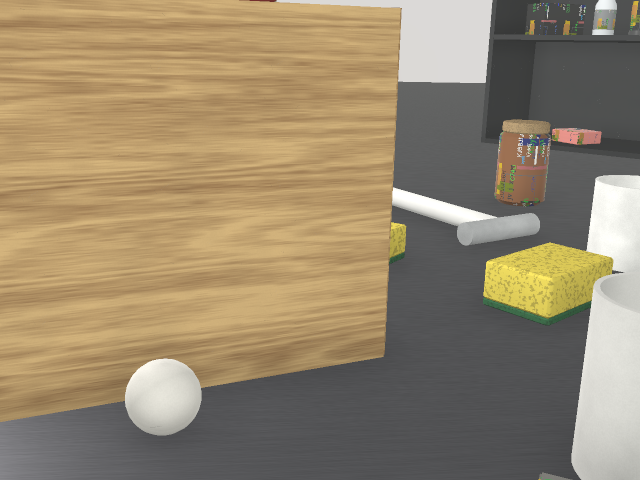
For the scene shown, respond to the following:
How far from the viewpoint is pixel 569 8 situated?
1.69 meters

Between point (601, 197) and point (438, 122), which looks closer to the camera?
point (601, 197)

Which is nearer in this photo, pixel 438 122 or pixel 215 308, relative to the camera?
pixel 215 308

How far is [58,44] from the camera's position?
373 millimetres

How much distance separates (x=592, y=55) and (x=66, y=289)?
1685 millimetres

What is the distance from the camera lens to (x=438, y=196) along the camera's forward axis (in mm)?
1080

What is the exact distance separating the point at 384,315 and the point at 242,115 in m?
0.18

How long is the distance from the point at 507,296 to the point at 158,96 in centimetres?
34.7

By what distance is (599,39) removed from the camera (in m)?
1.52

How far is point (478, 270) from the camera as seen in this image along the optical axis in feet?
2.35

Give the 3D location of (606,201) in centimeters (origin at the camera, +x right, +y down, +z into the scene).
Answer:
(29.6, -4.0, 72.4)

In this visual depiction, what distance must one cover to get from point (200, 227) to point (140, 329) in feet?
0.24

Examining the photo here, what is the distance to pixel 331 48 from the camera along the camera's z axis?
0.43m

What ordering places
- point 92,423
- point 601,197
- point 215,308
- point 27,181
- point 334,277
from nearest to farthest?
point 27,181 < point 92,423 < point 215,308 < point 334,277 < point 601,197

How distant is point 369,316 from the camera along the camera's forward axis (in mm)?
496

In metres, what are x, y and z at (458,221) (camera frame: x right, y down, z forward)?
(0.174, -0.023, 0.876)

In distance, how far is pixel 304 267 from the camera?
465 millimetres

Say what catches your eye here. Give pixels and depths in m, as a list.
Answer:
- hammer [458,215]: 0.876 m
- sponge [544,282]: 0.569 m
